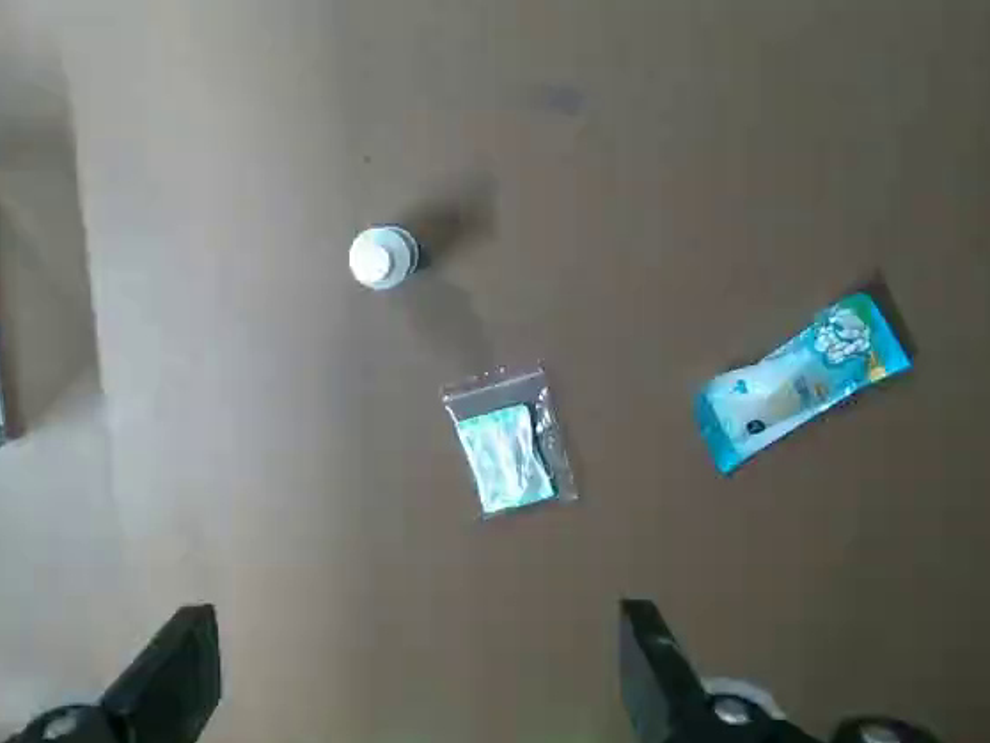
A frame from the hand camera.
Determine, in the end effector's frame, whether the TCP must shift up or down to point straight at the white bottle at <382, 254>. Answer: It's up in the gripper's frame.
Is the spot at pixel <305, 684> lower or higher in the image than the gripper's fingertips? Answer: In the image, the spot at pixel <305, 684> appears lower than the gripper's fingertips.
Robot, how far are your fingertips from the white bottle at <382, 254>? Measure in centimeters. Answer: About 35.6 centimetres from the white bottle at <382, 254>.
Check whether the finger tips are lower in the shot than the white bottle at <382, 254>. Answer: Yes.
